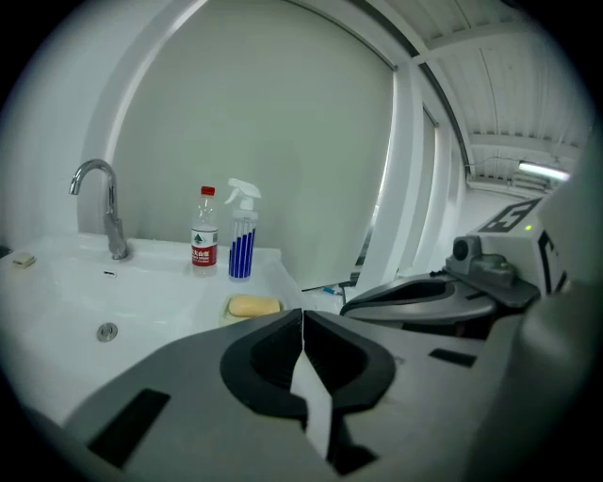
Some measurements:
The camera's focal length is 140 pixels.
Tell me: the soap seen at (x=253, y=305) or pixel (x=333, y=131), which is nearer the camera?

soap seen at (x=253, y=305)

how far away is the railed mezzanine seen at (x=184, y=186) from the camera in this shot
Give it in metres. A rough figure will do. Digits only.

Railed mezzanine not visible

